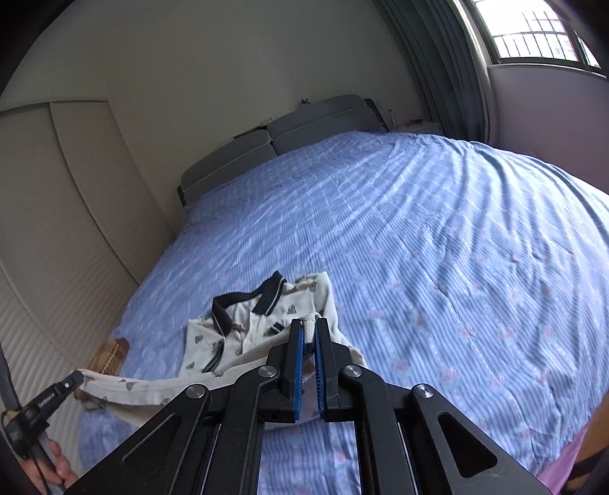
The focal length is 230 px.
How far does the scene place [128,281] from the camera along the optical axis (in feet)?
4.643

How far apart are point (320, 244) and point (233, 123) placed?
1.933m

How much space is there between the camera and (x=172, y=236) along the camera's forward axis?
221.3cm

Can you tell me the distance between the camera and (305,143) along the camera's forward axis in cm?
167.6

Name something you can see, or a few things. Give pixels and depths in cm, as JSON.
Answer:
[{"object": "shirt", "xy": [244, 324], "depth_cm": 42.1}]

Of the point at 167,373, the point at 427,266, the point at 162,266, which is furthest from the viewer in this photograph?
the point at 162,266

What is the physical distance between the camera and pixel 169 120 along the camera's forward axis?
5.510ft

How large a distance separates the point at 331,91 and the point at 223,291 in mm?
2097

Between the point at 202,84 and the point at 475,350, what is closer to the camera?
the point at 475,350

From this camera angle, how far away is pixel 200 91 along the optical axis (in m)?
1.595

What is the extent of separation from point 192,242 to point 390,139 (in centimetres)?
129.4

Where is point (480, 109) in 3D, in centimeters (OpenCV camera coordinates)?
(121.7, -108.0, 104.0)

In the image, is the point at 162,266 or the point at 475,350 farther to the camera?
the point at 162,266

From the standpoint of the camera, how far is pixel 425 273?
1.137 ft

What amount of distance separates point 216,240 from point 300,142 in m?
1.206

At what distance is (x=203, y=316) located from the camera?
0.488m

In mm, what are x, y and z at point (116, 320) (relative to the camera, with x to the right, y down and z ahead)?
(-1313, 402, 1171)

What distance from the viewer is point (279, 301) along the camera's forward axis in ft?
1.413
